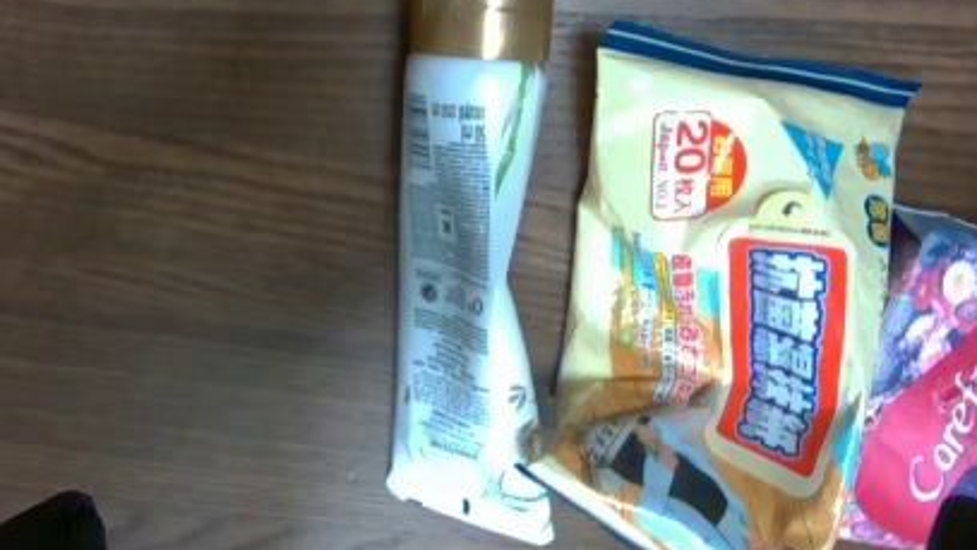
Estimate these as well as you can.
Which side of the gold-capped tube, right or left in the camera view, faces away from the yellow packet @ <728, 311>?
Left
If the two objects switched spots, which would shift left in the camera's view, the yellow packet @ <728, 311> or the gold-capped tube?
The yellow packet
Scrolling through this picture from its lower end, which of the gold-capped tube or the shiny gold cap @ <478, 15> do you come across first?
The gold-capped tube
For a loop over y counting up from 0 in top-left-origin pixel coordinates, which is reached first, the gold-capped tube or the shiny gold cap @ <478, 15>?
The shiny gold cap
